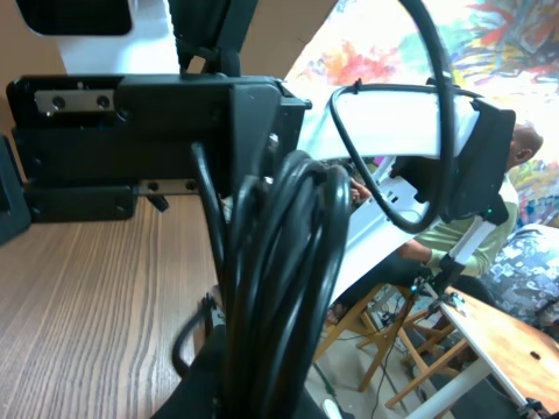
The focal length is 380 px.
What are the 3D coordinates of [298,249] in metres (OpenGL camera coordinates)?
(0.003, -0.008, -0.074)

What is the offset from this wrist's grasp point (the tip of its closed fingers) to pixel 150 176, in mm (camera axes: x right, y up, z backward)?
(-55, 51, -89)

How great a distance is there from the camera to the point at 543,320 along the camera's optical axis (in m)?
2.122

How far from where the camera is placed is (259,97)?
0.153 metres

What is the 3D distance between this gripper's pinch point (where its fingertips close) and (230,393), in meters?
0.028

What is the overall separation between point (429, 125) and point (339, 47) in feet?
7.321

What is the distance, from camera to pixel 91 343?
0.431 metres

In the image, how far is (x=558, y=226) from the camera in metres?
3.528

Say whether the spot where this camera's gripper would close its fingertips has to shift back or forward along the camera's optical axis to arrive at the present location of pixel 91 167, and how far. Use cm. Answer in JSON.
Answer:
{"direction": "forward", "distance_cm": 8.0}

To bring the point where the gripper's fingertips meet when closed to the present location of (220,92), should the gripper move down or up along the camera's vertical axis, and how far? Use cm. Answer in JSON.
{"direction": "up", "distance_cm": 8.5}

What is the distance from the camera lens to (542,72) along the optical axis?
2.746 m

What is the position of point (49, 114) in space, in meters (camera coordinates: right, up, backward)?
(-0.107, 0.044, -0.166)

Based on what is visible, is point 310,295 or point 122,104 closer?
point 310,295

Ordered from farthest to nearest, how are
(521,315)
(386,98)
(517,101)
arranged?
(517,101) → (521,315) → (386,98)

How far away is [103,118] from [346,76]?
8.112ft

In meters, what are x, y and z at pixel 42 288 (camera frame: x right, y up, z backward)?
(-0.298, -0.099, -0.447)

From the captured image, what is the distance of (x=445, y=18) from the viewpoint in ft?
7.884

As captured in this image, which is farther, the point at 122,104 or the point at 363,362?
the point at 363,362

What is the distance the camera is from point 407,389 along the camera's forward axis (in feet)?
7.432

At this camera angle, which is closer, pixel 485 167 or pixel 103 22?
pixel 103 22

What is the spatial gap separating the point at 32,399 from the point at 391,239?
406 mm

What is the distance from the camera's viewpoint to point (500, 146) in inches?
14.69

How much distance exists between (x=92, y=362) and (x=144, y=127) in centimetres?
36.1

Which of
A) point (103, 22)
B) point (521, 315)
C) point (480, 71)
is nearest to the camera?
point (103, 22)

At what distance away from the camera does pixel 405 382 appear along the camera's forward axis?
248.1 cm

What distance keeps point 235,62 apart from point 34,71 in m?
0.701

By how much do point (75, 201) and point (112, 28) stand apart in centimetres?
8.2
